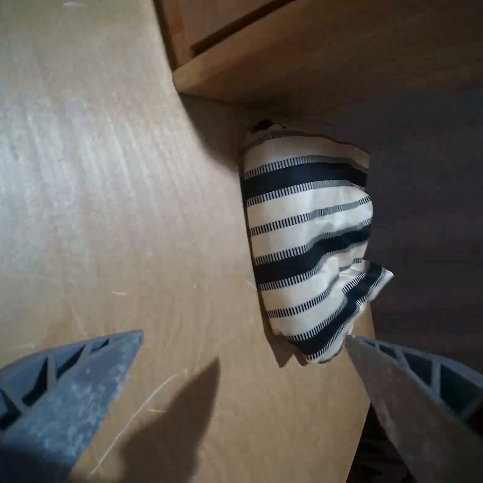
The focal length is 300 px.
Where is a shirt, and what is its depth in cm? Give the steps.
Pixel: (307, 242)
Opposite edges: (293, 125), (339, 353)
Apparent size = sqrt((339 - 293)^2 + (353 - 125)^2) = 233 px
True size: about 17.7 cm
Distance = focal length * true size / apparent size = 300 * 17.7 / 233 = 22.8 cm
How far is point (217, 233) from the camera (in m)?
0.182
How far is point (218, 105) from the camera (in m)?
0.196
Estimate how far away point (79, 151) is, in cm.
11.4
